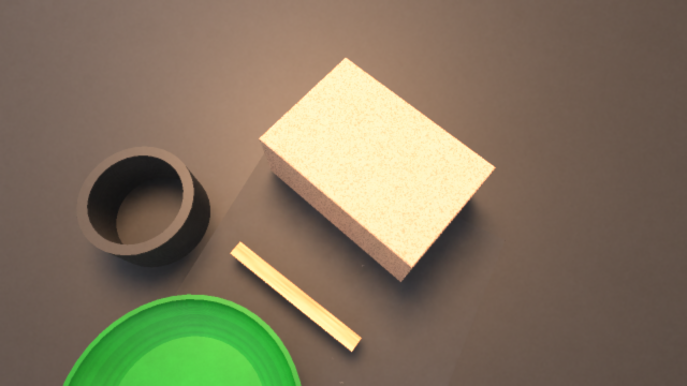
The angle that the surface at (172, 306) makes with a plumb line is 45 deg.
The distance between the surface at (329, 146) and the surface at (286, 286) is 4.7in.
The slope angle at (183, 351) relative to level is 0 deg.
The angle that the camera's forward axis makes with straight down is 20 deg.
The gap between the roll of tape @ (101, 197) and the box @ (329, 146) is 2.5in.
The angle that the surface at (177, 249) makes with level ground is 90 deg.
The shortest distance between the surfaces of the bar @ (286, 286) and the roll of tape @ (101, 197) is 1.4in.
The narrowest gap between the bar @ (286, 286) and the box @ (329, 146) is 2.3in.
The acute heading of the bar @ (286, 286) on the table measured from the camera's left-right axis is 37 deg.
